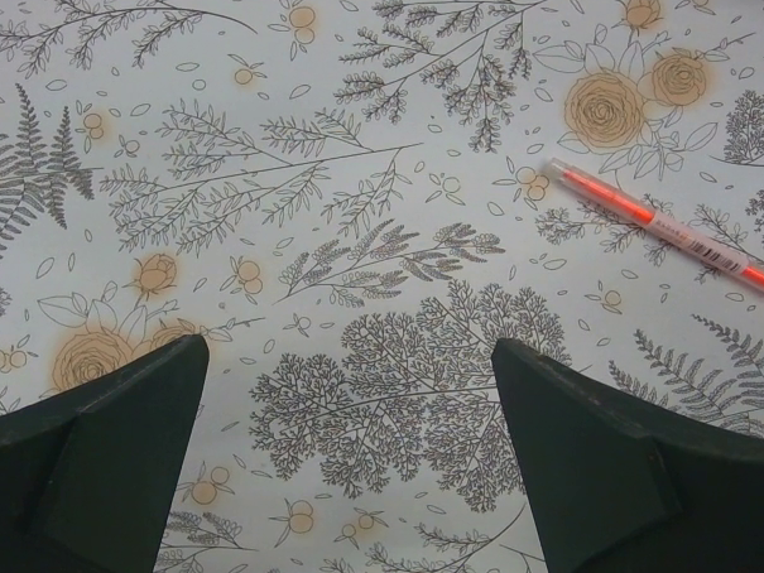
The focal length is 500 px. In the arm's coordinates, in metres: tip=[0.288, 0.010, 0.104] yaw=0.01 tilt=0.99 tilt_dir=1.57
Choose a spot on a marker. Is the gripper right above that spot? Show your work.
Marker: pixel (721, 258)
Where the gripper would land: (350, 346)
Offset right in the picture: about 0.173 m
Offset up in the picture: about 0.041 m
Picture right, in the arm's axes = (cos(yaw), sin(yaw)) = (cos(0.01), sin(0.01)) = (1.000, 0.010)
Picture up, in the arm's axes = (-sin(yaw), cos(yaw)) = (-0.010, 1.000)
Move = offset right * picture right + offset up * picture up = 0.173 * (1.000, 0.010) + 0.041 * (-0.010, 1.000) = (0.173, 0.043) m
Target = tip + move = (0.288, 0.010) + (0.173, 0.043) = (0.461, 0.053) m
Distance to move = sqrt(0.173^2 + 0.043^2) = 0.178 m
Lined up (within 0.02 m)? 0.178 >= 0.02, so no
